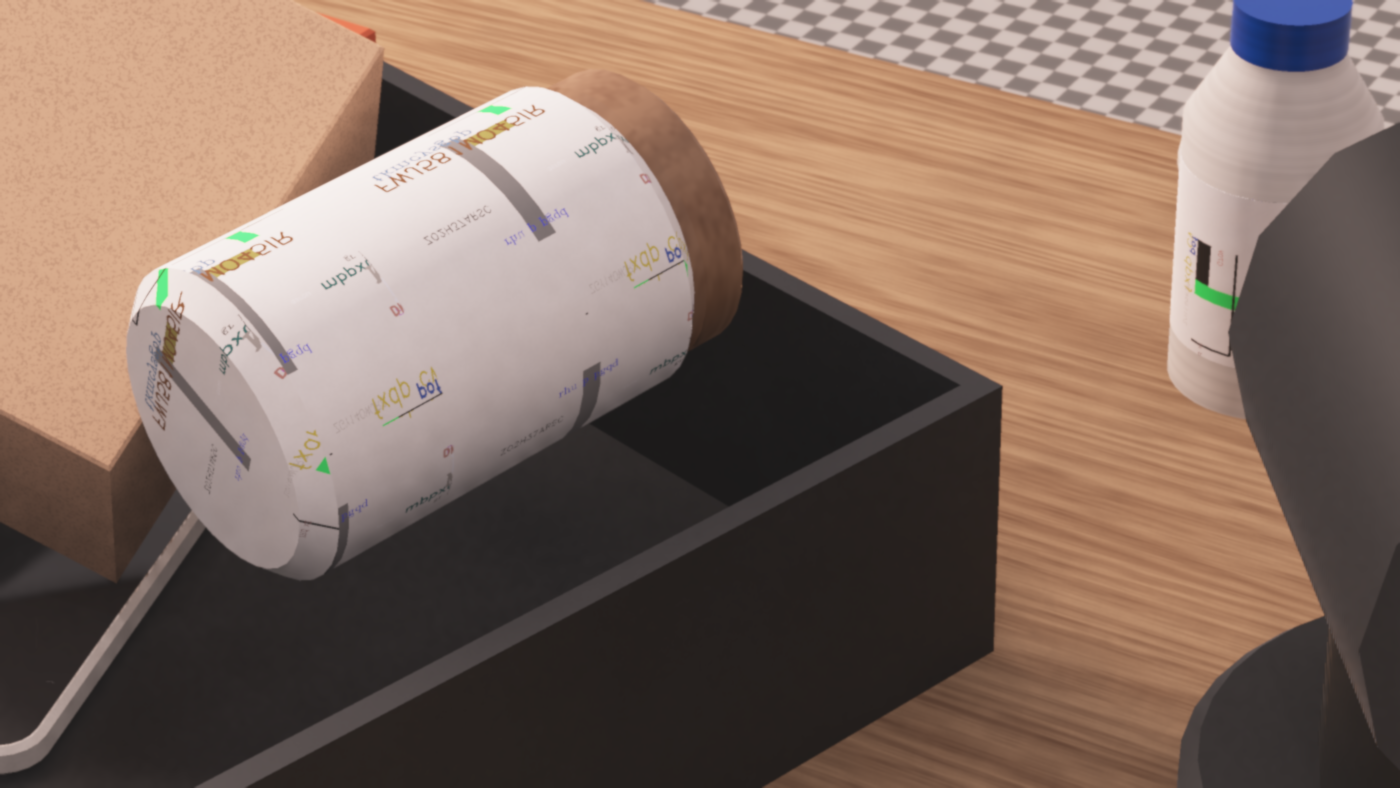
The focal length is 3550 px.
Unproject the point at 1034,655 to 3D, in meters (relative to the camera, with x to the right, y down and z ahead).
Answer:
(0.080, 0.063, 0.850)

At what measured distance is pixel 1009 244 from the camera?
1018mm

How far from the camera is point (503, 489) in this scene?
0.91 metres

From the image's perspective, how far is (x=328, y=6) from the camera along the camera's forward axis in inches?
45.58

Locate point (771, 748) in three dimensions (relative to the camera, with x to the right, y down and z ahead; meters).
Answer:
(0.016, 0.080, 0.806)

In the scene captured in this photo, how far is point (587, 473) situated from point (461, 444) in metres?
0.14

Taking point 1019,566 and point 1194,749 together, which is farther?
point 1019,566

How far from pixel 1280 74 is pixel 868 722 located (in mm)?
202

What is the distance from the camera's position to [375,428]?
755 millimetres

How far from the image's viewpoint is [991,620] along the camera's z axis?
2.777 feet

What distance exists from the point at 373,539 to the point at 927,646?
5.49 inches

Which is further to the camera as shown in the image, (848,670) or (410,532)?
(410,532)

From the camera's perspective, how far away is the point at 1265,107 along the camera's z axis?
2.942ft

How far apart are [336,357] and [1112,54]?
186.6cm

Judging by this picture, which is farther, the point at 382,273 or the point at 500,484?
the point at 500,484

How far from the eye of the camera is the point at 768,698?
798 mm

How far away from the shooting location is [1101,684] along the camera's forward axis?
84.0 centimetres
